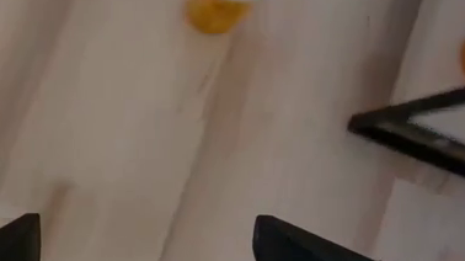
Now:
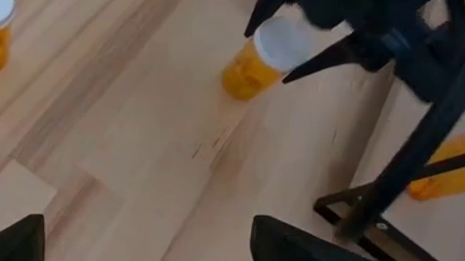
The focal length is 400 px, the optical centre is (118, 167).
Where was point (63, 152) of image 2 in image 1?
[19, 159]
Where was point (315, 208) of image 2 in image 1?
[350, 129]
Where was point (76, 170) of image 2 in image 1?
[40, 176]
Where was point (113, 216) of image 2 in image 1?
[96, 216]
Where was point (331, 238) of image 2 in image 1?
[375, 160]
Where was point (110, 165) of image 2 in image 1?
[78, 157]
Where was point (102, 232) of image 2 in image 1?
[88, 237]
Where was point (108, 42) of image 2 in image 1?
out of view
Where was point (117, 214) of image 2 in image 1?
[100, 213]
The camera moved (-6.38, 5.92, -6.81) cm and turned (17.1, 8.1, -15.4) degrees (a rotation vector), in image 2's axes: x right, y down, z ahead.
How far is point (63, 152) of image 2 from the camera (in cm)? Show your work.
Same point in image 1: (19, 159)
Lens distortion: small
With the camera's turn undone = (19, 159) rotated by (-17.1, -8.1, 15.4) degrees = (-58, 246)
Parallax in x = -58 − 63 = -121 px
Pixels from centre = -58 − 118 = -176 px
Depth = (focal length × move right − pixels from centre × move ahead) / parallax = (400 × (-6.38) − (-176) × (-6.81)) / (-121) = (-2552 − 1198.56) / (-121) = -3750.56 / (-121) = 31.0 cm
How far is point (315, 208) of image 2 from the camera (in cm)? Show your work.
Same point in image 1: (350, 129)
Lens distortion: small
With the camera's turn undone = (350, 129) rotated by (-17.1, -8.1, 15.4) degrees = (273, 301)
Parallax in y = 301 − 208 = 93 px
Pixels from centre = 301 − 167 = 134 px
Depth = (focal length × move down − pixels from centre × move ahead) / parallax = (400 × 5.92 − 134 × (-6.81)) / 93 = (2368 − (-912.54)) / 93 = 3280.54 / 93 = 35.3 cm
